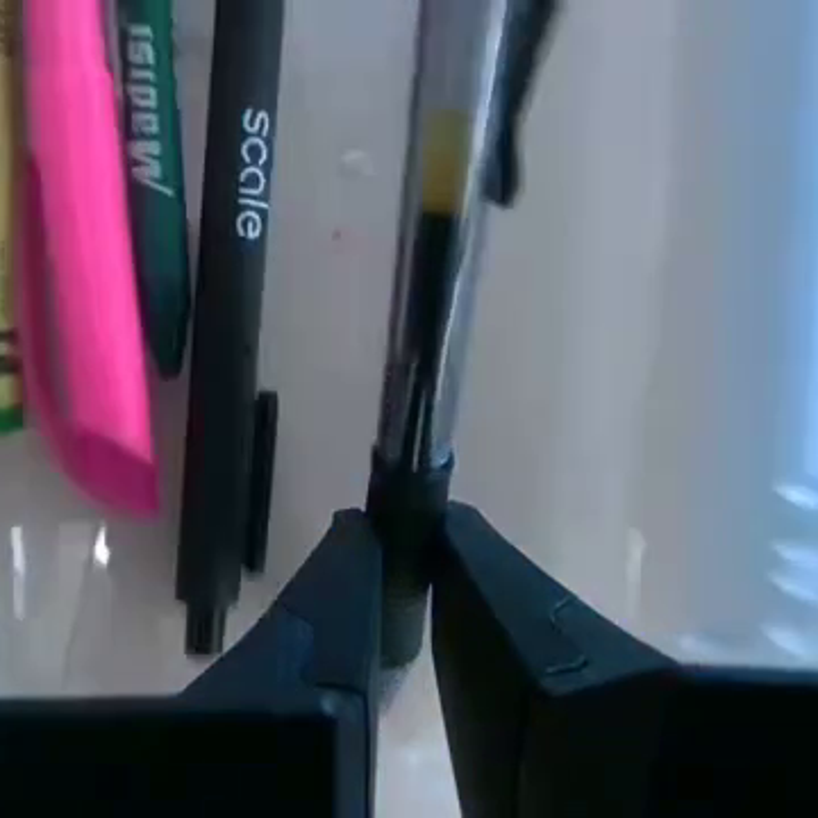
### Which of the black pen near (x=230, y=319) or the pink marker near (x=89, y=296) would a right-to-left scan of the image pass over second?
the pink marker

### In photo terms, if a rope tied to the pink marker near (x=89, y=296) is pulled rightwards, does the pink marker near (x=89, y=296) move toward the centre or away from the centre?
toward the centre

